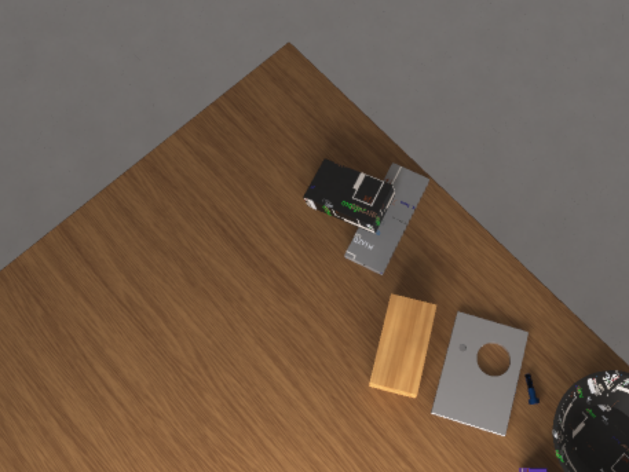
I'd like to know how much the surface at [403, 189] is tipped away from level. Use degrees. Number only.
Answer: 0
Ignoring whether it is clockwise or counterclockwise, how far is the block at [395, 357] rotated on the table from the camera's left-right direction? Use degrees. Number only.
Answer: 75
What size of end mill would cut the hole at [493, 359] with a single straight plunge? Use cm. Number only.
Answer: 3.9
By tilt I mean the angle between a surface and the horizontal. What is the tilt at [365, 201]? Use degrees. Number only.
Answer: 9
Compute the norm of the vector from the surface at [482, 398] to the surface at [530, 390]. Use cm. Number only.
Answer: 5.5
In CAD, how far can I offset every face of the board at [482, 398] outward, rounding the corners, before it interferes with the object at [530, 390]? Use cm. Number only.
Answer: 0.5
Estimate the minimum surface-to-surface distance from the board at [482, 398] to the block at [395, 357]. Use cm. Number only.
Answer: 2.1
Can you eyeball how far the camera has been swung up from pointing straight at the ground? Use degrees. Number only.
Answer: 18
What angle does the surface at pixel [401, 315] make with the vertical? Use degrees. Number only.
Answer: 90
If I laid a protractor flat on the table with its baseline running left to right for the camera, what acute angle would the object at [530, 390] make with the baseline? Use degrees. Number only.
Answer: 82
